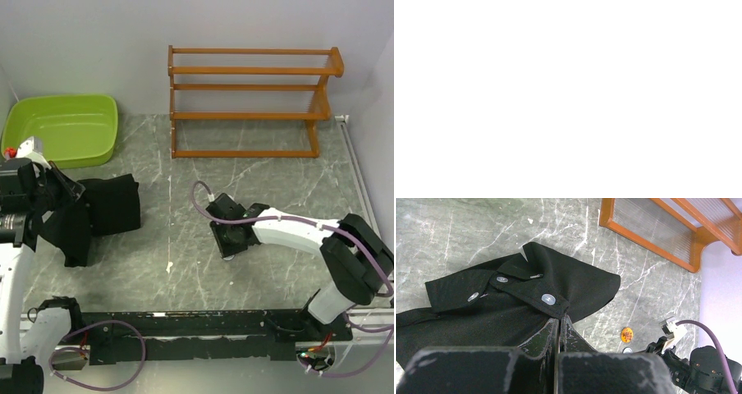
[request] Pick the nearer of the surface at (x=665, y=235) and the clothing seen at (x=519, y=300).
A. the surface at (x=665, y=235)
B. the clothing seen at (x=519, y=300)
[reply] B. the clothing seen at (x=519, y=300)
[request] What depth does the camera see the surface at (x=476, y=250) at?
A. 25.3 inches
B. 12.8 inches
[reply] B. 12.8 inches
[request] Estimate, in the real 3D scene, the distance from the surface at (x=476, y=250) to the clothing seen at (x=519, y=300).
A. 10.7 inches
B. 6.2 inches
[reply] B. 6.2 inches
[request] Pick the nearer of the surface at (x=481, y=334) and the surface at (x=649, y=258).
A. the surface at (x=649, y=258)
B. the surface at (x=481, y=334)
[reply] B. the surface at (x=481, y=334)
[request] Need the closer of the surface at (x=519, y=260) and the surface at (x=565, y=219) to the camera.
A. the surface at (x=519, y=260)
B. the surface at (x=565, y=219)
[reply] A. the surface at (x=519, y=260)
